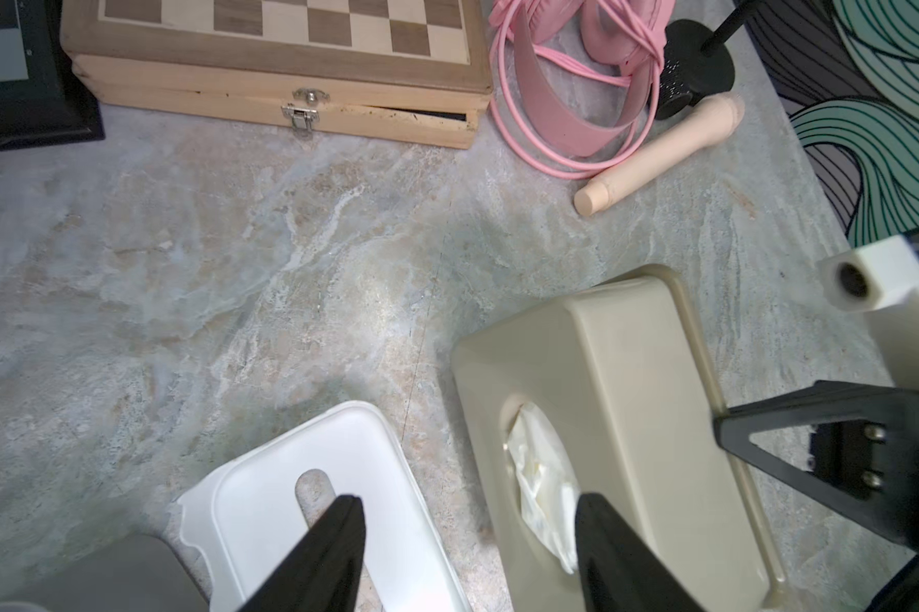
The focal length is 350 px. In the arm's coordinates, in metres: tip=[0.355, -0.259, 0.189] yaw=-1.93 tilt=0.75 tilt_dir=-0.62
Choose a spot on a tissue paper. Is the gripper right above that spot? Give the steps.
Tissue paper: at (542, 466)
Where the gripper would land: (413, 448)
Error right in the picture ~ 0.061 m
Error up in the picture ~ -0.002 m
Picture right, in the arm's axes = (cos(yaw), sin(yaw)) = (cos(-1.93), sin(-1.93)) = (-0.352, -0.936)
Picture up, in the arm's axes = (-sin(yaw), cos(yaw)) = (0.936, -0.352)
Move = error right * picture right + error up * picture up = 0.061 * (-0.352, -0.936) + (-0.002) * (0.936, -0.352) = (-0.023, -0.056) m
Goal = tip + move = (0.355, -0.259) + (-0.023, -0.056) = (0.332, -0.315) m
Length of the move = sqrt((-0.023)**2 + (-0.056)**2) = 0.061 m
Lined up (within 0.02 m)? 0.061 >= 0.02, so no
